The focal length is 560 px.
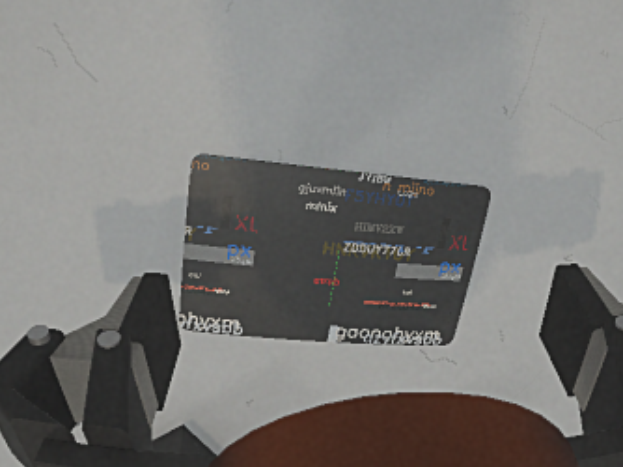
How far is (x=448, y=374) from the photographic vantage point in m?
0.183

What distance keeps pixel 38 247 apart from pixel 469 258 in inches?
5.01

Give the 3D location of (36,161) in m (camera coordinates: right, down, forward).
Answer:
(-0.076, -0.018, 0.141)

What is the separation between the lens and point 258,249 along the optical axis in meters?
0.156

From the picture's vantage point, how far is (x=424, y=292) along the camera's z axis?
16.8 cm

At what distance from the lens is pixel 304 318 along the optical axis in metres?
0.167

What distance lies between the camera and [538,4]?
0.140 metres

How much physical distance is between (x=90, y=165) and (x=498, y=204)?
0.385ft

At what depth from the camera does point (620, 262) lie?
0.176m

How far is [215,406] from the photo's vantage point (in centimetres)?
17.7

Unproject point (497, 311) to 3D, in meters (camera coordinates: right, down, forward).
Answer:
(0.060, 0.026, 0.176)

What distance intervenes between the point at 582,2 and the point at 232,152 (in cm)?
11.0

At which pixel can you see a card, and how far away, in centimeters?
(327, 253), 15.9 centimeters

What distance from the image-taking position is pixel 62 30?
0.129 metres
